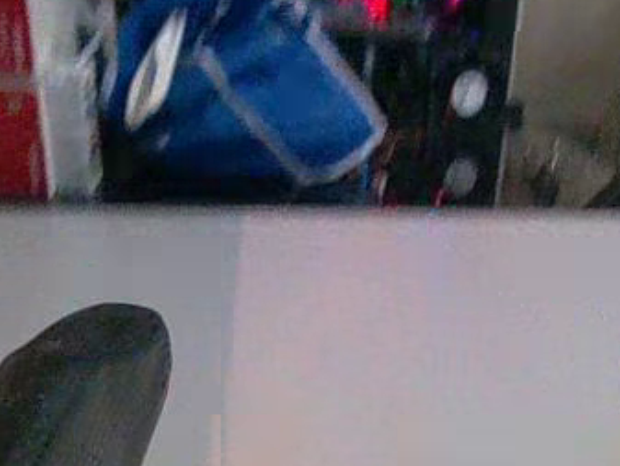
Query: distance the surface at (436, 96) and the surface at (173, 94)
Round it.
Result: 0.40 meters
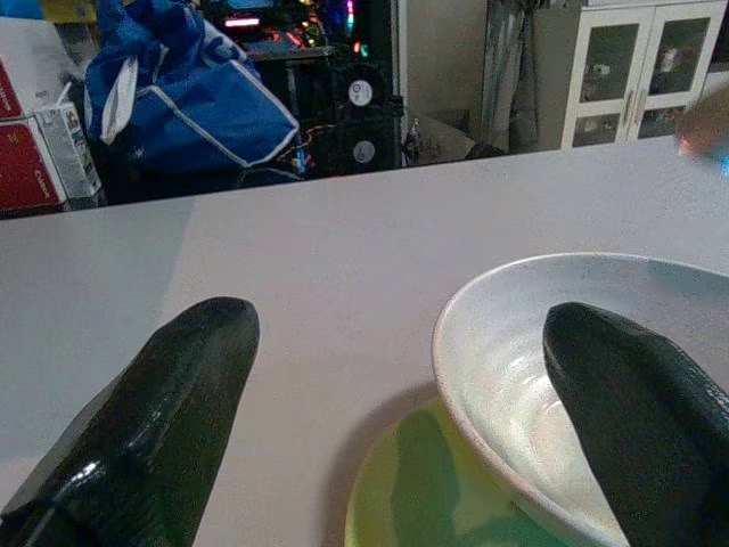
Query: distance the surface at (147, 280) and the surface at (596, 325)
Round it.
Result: 0.41 meters
